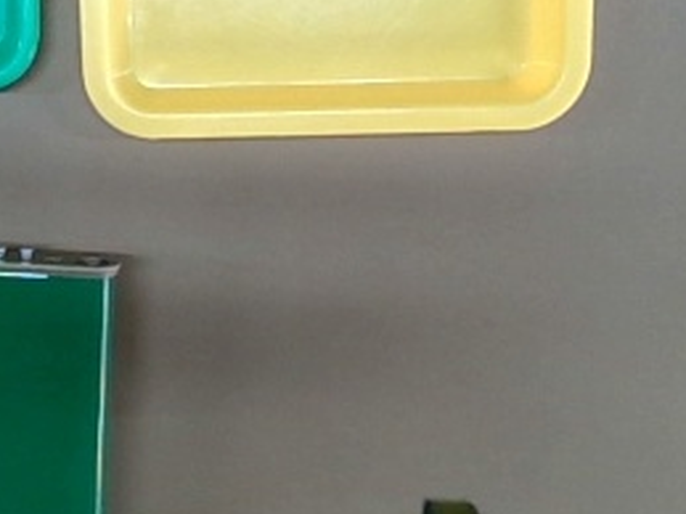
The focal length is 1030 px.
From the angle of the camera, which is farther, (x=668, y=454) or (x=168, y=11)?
(x=668, y=454)

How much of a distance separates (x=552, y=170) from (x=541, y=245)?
4.2cm

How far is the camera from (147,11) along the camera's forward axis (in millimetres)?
537

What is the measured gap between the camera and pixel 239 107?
0.539 m

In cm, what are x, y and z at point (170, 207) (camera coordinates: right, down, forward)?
(-9.6, -2.7, 56.3)

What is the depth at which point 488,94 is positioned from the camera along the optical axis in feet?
1.839

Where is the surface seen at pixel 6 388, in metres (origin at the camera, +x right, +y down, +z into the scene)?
(-0.170, 0.067, 0.509)

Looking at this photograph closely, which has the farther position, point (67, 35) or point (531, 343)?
point (531, 343)

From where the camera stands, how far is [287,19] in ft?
1.797

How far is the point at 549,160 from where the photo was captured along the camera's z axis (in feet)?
1.912

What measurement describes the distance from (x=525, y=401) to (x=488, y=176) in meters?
0.132

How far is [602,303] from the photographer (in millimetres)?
606

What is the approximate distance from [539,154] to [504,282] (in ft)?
0.241

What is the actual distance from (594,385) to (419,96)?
196 millimetres

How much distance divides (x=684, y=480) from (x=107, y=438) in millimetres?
335

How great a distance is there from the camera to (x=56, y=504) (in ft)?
1.728

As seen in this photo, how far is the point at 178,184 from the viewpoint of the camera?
22.08 inches

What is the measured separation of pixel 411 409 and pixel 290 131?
0.178 meters

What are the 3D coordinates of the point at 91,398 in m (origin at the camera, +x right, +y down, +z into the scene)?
(-0.128, 0.072, 0.518)

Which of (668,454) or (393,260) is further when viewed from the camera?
(668,454)

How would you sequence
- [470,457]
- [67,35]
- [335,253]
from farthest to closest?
1. [470,457]
2. [335,253]
3. [67,35]

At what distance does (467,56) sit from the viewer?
565mm

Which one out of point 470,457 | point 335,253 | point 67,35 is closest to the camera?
point 67,35
